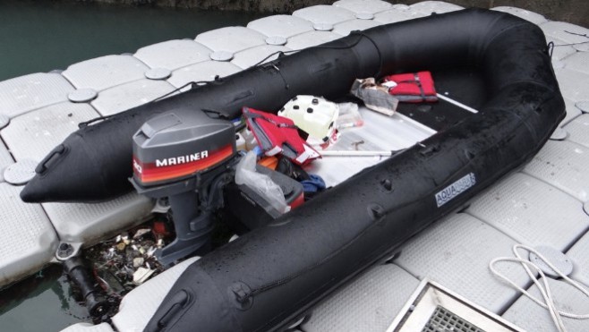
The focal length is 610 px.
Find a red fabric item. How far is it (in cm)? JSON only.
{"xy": [278, 136], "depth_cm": 321.5}
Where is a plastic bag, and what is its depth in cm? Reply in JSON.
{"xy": [260, 183], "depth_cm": 288.9}
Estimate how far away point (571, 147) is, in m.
3.727
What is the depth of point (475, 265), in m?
2.925
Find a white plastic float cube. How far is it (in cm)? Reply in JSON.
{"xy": [98, 217], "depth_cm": 306.8}
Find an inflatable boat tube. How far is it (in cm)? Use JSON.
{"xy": [307, 72], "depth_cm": 368.0}
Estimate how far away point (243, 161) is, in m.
2.899
